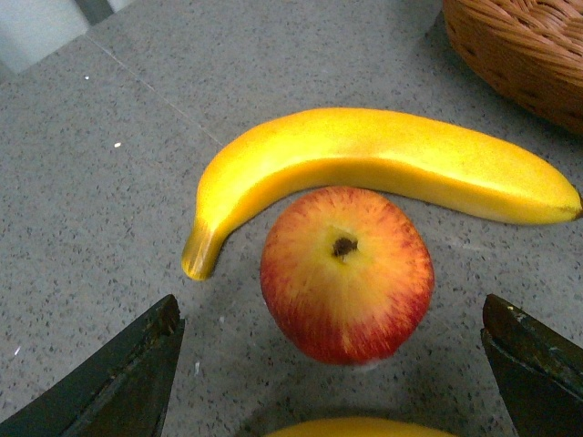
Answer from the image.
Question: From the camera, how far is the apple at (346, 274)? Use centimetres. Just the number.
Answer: 12.4

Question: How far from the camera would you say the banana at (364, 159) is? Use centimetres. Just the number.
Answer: 17.6

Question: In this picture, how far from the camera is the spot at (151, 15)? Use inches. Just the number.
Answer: 11.9

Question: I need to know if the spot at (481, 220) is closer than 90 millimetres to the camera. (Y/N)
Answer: N

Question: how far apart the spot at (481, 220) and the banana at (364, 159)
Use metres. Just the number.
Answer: 0.072

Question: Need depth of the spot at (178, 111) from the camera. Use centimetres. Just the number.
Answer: 24.8

